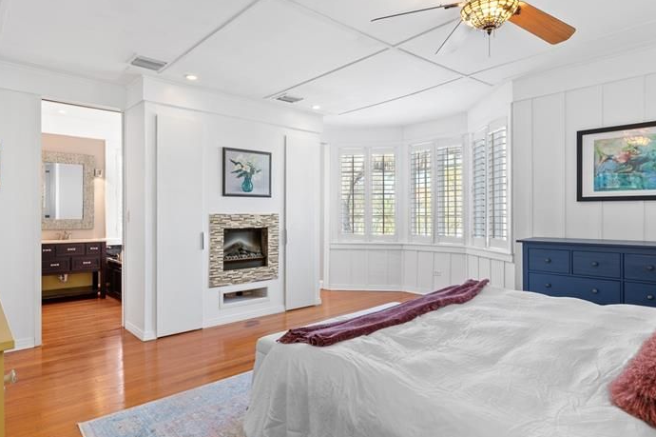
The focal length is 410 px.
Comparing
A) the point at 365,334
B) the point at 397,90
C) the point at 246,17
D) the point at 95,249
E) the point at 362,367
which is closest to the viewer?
the point at 362,367

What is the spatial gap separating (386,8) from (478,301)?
204 cm

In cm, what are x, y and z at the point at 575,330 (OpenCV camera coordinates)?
(121, 55, 202)

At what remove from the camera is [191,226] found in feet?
14.6

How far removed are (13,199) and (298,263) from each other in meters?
3.14

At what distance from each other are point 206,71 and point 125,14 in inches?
46.0

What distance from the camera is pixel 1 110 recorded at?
3.74m

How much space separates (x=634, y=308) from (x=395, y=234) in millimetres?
4328

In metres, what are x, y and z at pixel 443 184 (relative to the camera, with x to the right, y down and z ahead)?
(1.74, -0.52, 6.16)

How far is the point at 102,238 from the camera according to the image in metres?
6.63

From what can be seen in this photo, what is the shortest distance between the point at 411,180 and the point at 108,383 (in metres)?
4.93

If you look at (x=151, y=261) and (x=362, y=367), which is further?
(x=151, y=261)

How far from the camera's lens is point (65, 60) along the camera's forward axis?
3.66 m

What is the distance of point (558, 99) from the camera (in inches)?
158

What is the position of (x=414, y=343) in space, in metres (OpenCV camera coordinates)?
(0.41, 0.59, 1.96)

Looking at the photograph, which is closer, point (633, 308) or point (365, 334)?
point (365, 334)

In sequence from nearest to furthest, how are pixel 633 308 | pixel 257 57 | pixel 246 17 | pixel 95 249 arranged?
pixel 633 308, pixel 246 17, pixel 257 57, pixel 95 249

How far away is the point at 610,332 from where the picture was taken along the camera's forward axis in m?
2.01

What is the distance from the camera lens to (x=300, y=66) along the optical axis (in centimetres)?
379

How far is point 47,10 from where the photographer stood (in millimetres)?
2738

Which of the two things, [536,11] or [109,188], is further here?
[109,188]

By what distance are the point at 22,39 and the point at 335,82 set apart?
274 cm

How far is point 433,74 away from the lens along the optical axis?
4.10 meters
